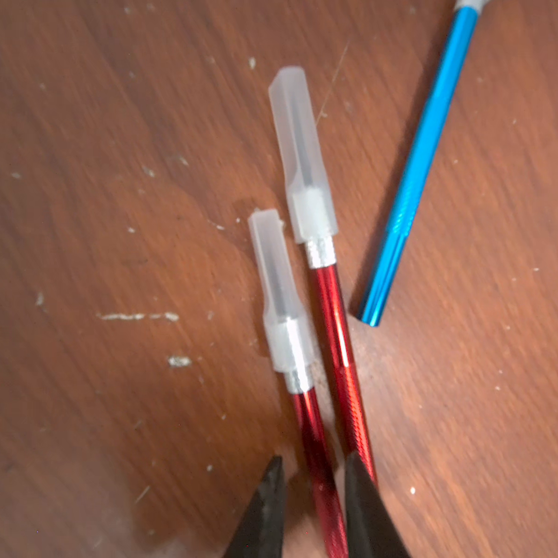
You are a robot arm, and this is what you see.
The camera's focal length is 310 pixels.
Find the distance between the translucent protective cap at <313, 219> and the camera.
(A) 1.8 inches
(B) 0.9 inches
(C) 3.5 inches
C
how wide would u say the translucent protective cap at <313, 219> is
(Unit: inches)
0.5 inches
